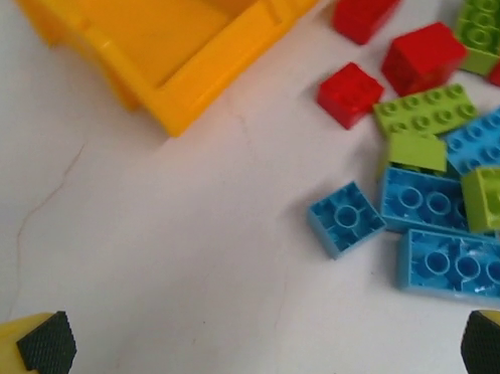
With the gripper camera view in mind, would the blue brick at (x=343, y=219) be wider than 2 cm? Answer in JSON.
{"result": true}

Moving the blue brick at (x=343, y=219) toward the lime green brick at (x=486, y=11): is that a move to the left or to the right in this view? Answer in JSON.
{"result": "right"}

In this photo, would you say the lime green brick at (x=486, y=11) is down or up from the blue brick at (x=343, y=219)? Answer in JSON.
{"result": "up"}

